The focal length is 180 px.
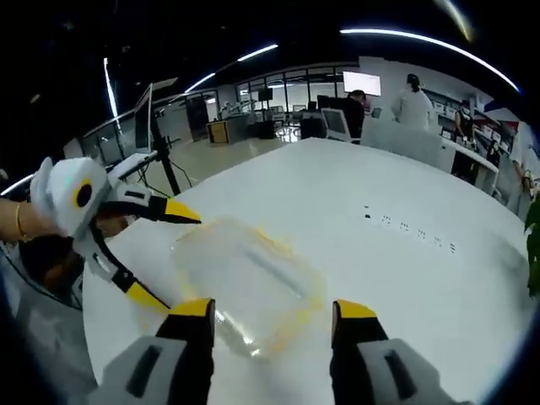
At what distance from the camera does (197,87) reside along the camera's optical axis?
415.2 cm

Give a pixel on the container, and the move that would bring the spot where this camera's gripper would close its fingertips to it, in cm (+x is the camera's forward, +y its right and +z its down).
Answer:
(249, 282), offset (11.0, -4.3, 3.7)

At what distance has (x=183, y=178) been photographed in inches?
105.24

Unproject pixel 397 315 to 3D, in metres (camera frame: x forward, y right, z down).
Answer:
(0.157, 0.160, 0.125)

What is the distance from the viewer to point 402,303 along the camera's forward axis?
0.17 m

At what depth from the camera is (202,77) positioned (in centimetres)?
389.0

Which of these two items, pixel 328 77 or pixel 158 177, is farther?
pixel 328 77

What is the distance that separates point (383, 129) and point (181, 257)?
3.203 ft

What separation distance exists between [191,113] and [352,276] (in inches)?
238.02

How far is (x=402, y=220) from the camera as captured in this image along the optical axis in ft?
0.97

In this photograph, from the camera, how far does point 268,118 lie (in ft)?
14.51

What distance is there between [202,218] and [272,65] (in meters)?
5.86

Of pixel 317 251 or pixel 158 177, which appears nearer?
pixel 317 251

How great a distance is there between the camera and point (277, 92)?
4450 millimetres

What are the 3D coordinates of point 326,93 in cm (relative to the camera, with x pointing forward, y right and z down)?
(393.3, 155.9, -347.6)

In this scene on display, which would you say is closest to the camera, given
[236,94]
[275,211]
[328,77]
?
[275,211]

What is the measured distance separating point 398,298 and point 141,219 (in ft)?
2.01

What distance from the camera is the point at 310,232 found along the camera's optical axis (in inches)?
12.07
